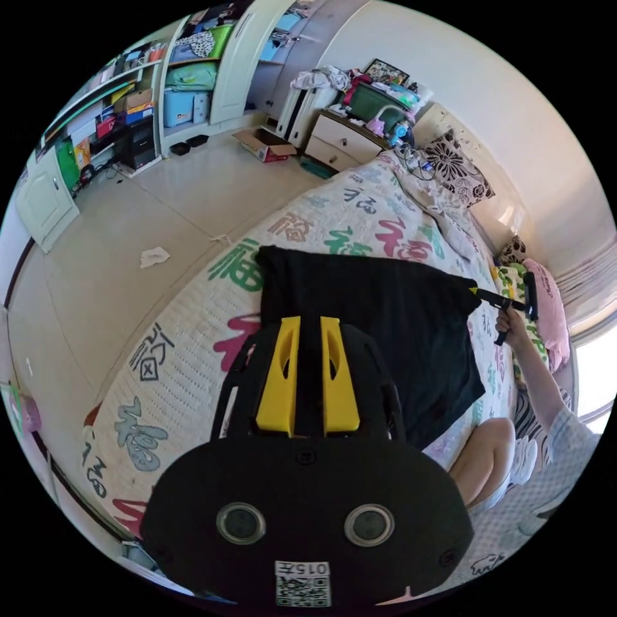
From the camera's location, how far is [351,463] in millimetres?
43

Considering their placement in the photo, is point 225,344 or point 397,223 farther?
point 397,223

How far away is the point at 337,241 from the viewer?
347mm

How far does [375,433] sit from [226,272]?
0.27 metres

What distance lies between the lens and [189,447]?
0.476ft

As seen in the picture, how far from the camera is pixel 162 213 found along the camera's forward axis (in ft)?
2.25

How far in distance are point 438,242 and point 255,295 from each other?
67.1 cm

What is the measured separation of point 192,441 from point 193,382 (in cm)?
7.6

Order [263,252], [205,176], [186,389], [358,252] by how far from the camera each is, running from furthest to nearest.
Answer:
1. [205,176]
2. [358,252]
3. [263,252]
4. [186,389]

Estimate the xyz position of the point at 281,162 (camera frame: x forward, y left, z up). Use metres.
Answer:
(1.142, 0.231, 1.236)

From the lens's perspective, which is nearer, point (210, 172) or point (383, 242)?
point (383, 242)

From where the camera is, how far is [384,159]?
2.319 feet

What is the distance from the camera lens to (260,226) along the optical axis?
0.31m

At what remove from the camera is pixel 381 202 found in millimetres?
484

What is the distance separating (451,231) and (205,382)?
92.9 cm

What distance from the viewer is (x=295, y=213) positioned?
347 mm

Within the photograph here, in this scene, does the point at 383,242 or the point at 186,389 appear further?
the point at 383,242

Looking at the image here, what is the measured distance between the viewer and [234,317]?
0.23 m

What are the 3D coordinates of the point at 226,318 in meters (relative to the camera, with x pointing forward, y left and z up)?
(0.224, 0.111, -0.006)

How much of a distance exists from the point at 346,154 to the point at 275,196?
0.65m

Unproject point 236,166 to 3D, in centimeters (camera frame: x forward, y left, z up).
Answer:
(98.1, 53.5, 107.4)

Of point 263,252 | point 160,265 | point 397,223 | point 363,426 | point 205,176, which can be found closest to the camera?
point 363,426

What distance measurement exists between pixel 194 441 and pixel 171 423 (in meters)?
0.04
